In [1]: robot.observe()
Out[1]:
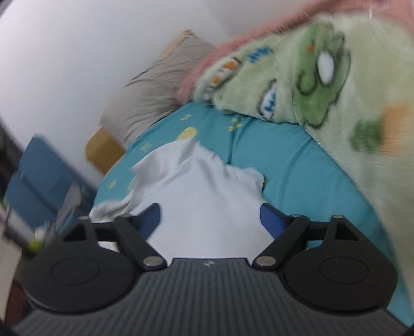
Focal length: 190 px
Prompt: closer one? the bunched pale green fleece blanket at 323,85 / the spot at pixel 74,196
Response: bunched pale green fleece blanket at 323,85

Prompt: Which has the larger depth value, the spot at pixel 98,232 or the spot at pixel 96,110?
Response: spot at pixel 96,110

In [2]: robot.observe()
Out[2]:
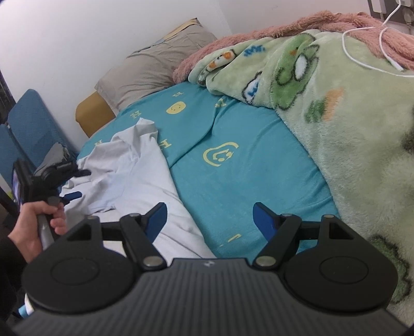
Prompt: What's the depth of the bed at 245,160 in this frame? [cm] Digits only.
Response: 33.3

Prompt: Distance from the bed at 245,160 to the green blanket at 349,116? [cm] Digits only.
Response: 20.2

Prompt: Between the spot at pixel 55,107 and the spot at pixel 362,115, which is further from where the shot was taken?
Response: spot at pixel 55,107

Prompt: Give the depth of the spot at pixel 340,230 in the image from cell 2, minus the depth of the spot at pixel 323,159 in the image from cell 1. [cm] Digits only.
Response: -16.8

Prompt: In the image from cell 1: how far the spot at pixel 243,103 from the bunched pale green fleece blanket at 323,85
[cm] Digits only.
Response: 21.3

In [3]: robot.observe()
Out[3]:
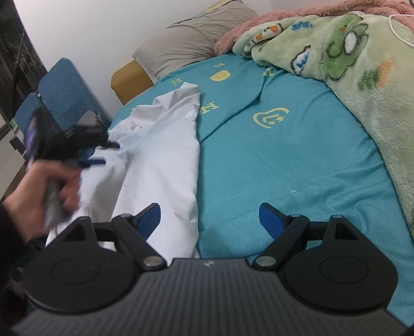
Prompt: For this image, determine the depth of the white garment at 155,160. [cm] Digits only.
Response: 32.8

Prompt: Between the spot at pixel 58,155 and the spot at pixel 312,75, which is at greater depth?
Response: spot at pixel 312,75

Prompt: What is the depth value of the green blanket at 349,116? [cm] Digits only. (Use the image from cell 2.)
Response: 15.1

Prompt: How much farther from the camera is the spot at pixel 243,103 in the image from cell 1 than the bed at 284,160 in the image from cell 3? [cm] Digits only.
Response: 15.0

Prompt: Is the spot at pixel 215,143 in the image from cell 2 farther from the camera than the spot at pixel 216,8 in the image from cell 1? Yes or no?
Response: No.

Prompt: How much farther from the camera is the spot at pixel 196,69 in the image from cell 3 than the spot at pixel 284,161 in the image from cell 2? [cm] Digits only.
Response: 47.8

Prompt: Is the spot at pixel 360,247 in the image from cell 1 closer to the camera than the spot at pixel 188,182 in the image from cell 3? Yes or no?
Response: Yes.

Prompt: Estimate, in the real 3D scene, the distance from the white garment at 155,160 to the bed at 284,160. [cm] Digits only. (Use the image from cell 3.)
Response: 21.3

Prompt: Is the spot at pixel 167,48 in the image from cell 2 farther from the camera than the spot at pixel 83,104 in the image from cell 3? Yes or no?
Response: No.

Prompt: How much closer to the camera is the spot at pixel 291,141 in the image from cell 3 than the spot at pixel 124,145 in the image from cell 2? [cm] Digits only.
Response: 16.1

